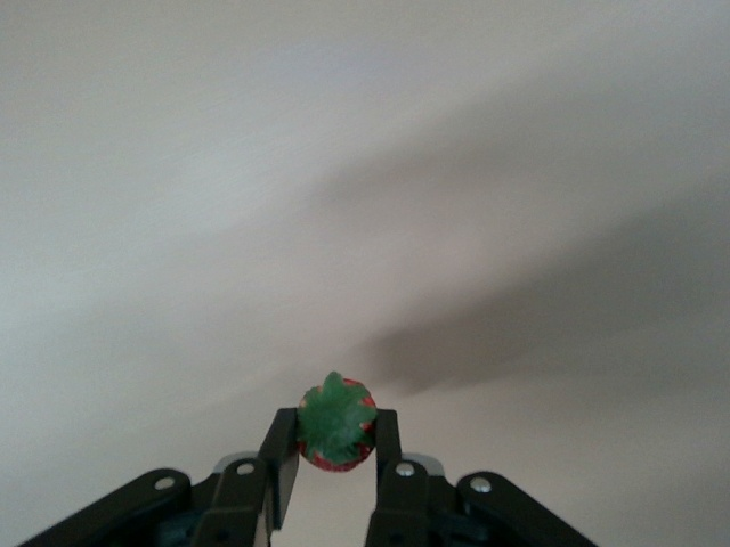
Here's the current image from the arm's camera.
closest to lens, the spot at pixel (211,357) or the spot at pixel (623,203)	the spot at pixel (623,203)
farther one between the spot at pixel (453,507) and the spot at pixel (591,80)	the spot at pixel (591,80)
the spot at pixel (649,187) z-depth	17.6cm
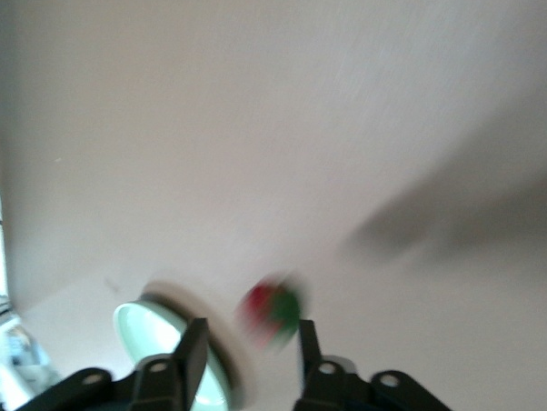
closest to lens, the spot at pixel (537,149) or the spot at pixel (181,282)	the spot at pixel (537,149)
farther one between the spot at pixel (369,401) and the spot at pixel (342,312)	the spot at pixel (342,312)
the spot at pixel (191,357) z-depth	13.2cm
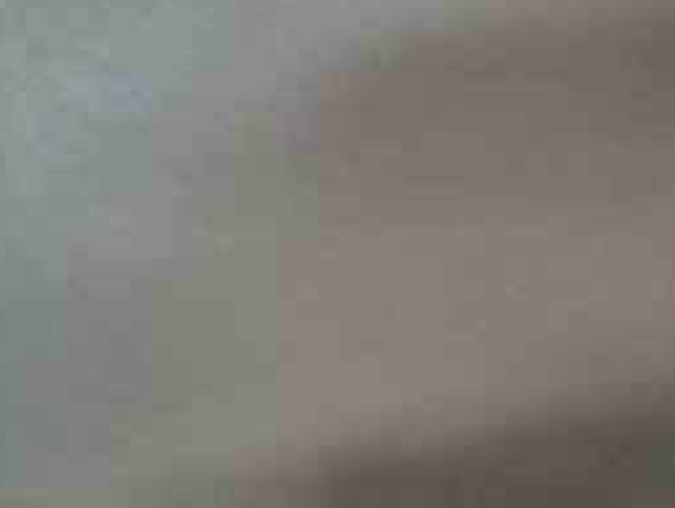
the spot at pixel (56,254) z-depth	19.1cm
